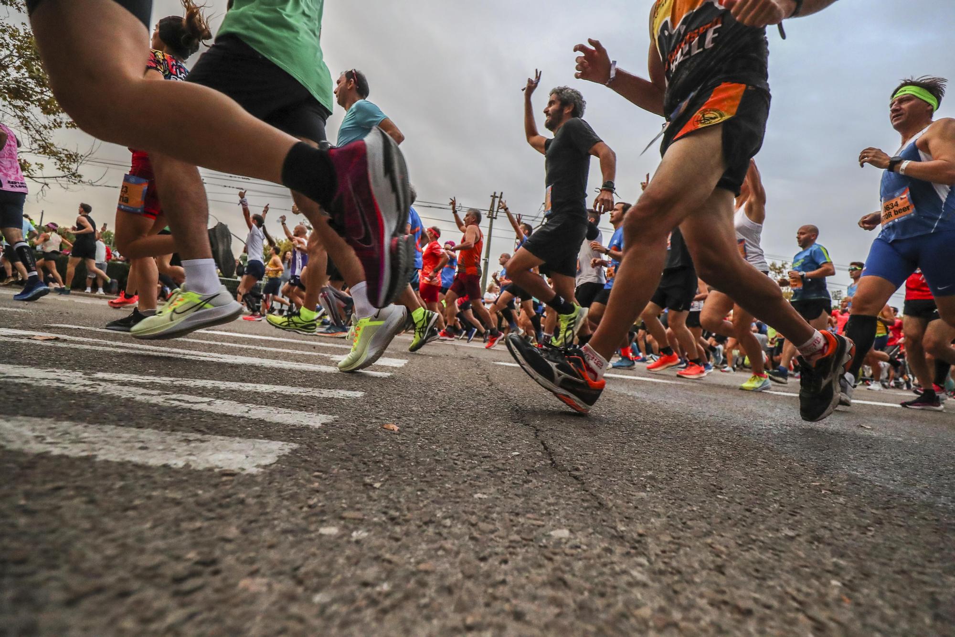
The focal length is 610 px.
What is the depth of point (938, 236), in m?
2.275
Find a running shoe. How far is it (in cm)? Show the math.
Position in the image: (374, 211)
Edges: (368, 133), (387, 303)
Apparent size = sqrt((387 - 368)^2 + (303 - 133)^2) = 171 px
Real size: about 33.5 cm
Depth = focal length * real size / apparent size = 610 * 33.5 / 171 = 119.5 cm
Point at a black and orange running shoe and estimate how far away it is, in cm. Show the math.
Position in the image: (557, 371)
Edges: (506, 338), (597, 398)
Apparent size = sqrt((597 - 506)^2 + (398 - 338)^2) = 109 px
Real size: about 27.2 cm
Depth = focal length * real size / apparent size = 610 * 27.2 / 109 = 152.2 cm
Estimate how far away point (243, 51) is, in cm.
175.8
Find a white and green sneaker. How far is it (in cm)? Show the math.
Position in the image: (188, 315)
Edges: (130, 331), (236, 301)
Apparent size = sqrt((236 - 130)^2 + (331 - 301)^2) = 110 px
Real size: about 30.1 cm
Depth = focal length * real size / apparent size = 610 * 30.1 / 110 = 166.9 cm
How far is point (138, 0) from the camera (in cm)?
117.6
